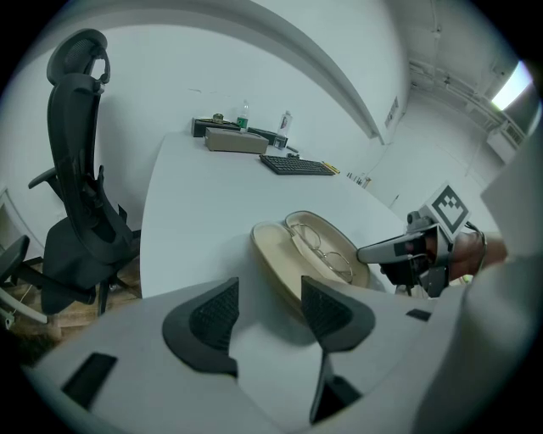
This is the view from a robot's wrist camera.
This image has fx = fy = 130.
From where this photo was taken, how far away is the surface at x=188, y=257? 5.2 inches
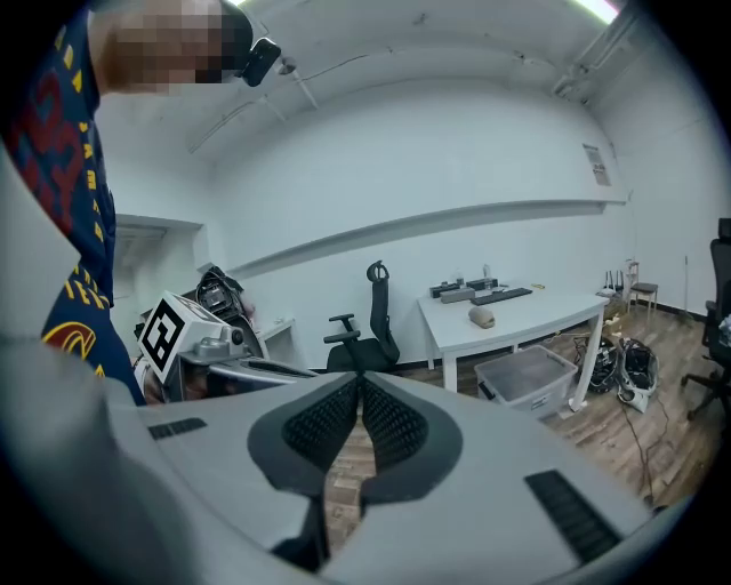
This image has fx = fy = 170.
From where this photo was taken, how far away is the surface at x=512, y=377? 34.0 inches
